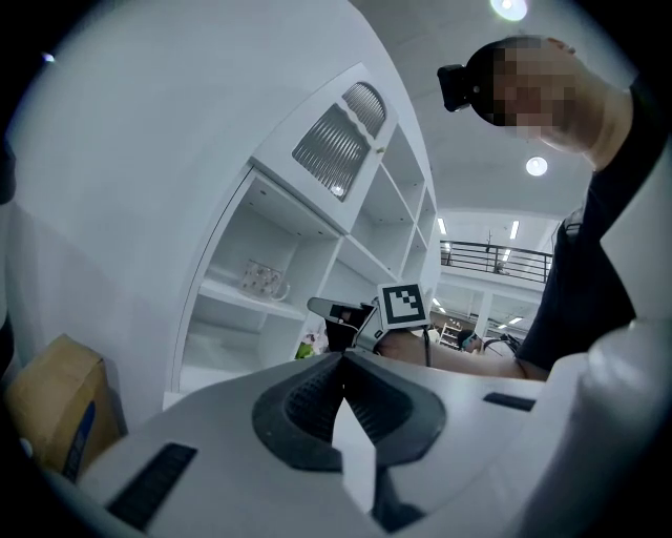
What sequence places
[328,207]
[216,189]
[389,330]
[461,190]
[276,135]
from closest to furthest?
[389,330]
[216,189]
[276,135]
[328,207]
[461,190]

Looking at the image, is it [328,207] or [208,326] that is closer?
[328,207]

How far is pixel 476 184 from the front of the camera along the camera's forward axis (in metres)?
3.557

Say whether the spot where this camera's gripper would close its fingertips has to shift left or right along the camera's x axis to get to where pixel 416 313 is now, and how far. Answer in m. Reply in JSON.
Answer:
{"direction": "right", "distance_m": 0.095}

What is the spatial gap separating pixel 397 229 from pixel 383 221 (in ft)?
0.329

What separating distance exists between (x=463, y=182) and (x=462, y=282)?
10.208ft

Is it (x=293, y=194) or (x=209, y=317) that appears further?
(x=209, y=317)

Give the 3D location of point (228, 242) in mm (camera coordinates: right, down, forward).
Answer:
(-344, -90, 434)

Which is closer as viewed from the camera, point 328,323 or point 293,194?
point 328,323

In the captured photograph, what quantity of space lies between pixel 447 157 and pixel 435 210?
4.489m

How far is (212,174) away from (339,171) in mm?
297

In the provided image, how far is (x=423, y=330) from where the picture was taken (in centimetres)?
19.9

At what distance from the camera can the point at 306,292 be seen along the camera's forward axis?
1.451 feet

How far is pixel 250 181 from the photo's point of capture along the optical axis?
0.257m

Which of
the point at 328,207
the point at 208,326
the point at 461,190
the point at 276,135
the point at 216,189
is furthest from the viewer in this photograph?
the point at 461,190

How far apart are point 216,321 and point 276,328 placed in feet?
0.691

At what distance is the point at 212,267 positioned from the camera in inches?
16.13

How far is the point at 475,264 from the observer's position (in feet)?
12.144

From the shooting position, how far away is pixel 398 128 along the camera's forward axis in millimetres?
568

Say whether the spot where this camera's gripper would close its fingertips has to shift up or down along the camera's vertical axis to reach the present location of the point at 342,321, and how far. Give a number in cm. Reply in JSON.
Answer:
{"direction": "down", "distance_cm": 2.3}

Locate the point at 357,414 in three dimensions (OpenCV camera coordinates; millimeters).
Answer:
(13, 97, 85)

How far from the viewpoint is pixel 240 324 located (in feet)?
1.635

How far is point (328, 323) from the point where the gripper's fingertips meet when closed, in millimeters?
174

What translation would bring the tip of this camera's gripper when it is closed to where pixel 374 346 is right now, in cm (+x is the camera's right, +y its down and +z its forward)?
(3.8, 4.4, 8.1)

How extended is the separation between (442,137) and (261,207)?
5211mm

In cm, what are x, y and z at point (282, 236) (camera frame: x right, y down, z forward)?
(-20.3, -12.4, 55.5)

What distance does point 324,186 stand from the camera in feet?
1.165
